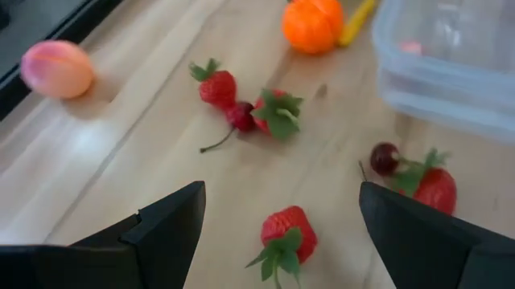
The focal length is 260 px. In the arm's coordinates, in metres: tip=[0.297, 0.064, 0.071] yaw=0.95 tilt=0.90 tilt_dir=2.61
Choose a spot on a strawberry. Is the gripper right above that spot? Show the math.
Strawberry: at (290, 233)
Spot straight below the gripper: (286, 221)
Offset right in the picture ≈ 0.002 m
Offset up in the picture ≈ -0.007 m
Picture right, in the arm's axes = (cos(yaw), sin(yaw)) = (cos(0.95), sin(0.95)) = (0.582, 0.813)
Picture up, in the arm's axes = (-sin(yaw), cos(yaw)) = (-0.813, 0.582)
Move = offset right · picture right + offset up · picture up = 0.002 · (0.582, 0.813) + (-0.007) · (-0.813, 0.582) = (0.007, -0.002) m
Target = tip + move = (0.297, 0.064) + (0.007, -0.002) = (0.304, 0.062) m
Length of the move = √(0.007² + (-0.002)²) = 0.007 m
Lined up (within 0.02 m)? 0.007 < 0.02, so yes
